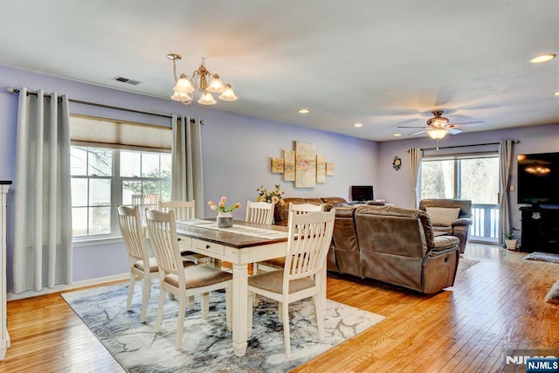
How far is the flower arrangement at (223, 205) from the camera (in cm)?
318.8
